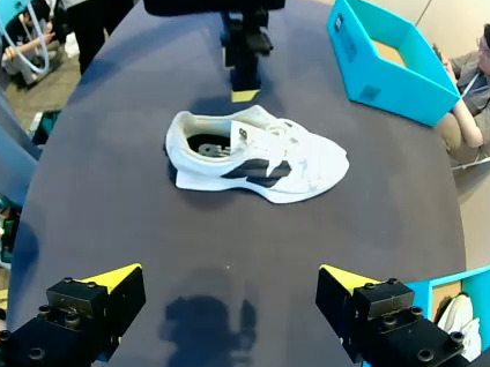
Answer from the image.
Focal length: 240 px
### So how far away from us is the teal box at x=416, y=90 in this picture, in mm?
Roughly 411 millimeters from the viewpoint.

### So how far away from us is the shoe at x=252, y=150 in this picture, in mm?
Roughly 302 millimeters from the viewpoint.

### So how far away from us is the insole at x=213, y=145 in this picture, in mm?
Roughly 369 millimeters from the viewpoint.

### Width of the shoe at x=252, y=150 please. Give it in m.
Around 0.121 meters across.

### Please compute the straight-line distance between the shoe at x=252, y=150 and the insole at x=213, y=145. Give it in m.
Approximately 0.087 meters.

